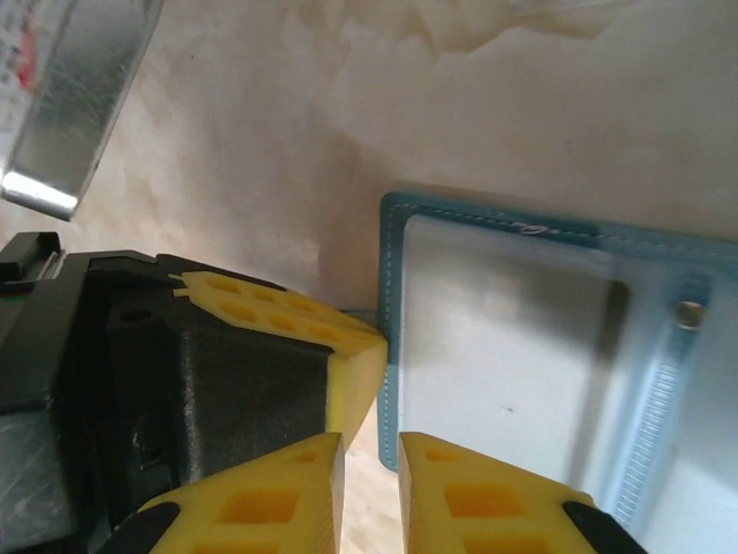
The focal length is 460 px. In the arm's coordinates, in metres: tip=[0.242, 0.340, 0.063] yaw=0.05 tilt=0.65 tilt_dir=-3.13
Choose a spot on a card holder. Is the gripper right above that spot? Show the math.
Card holder: pixel (565, 349)
Where the gripper would land: (464, 360)
Offset right in the picture: about 0.024 m
Offset up in the picture: about 0.012 m
Picture right, in the arm's axes = (cos(yaw), sin(yaw)) = (cos(0.05), sin(0.05)) = (0.999, 0.050)
Picture up, in the arm's axes = (-sin(yaw), cos(yaw)) = (-0.050, 0.999)
Move = offset right * picture right + offset up * picture up = 0.024 * (0.999, 0.050) + 0.012 * (-0.050, 0.999) = (0.023, 0.013) m
New position = tip + move = (0.242, 0.340) + (0.023, 0.013) = (0.265, 0.353) m
Length of the move = sqrt(0.023^2 + 0.013^2) = 0.026 m
Lined up (within 0.02 m)? 0.026 >= 0.02, so no
